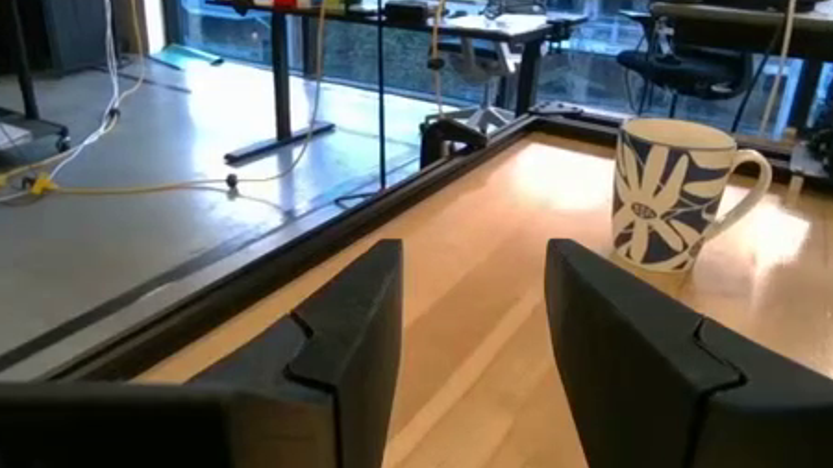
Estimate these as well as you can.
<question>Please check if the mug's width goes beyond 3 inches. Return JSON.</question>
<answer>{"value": true}</answer>
